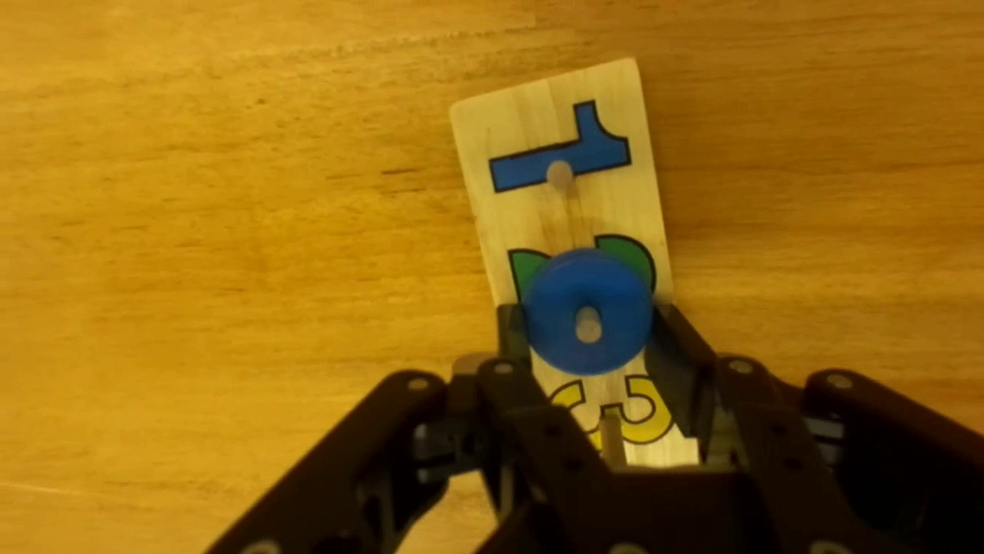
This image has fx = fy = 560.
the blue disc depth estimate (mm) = 155
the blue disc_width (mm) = 36
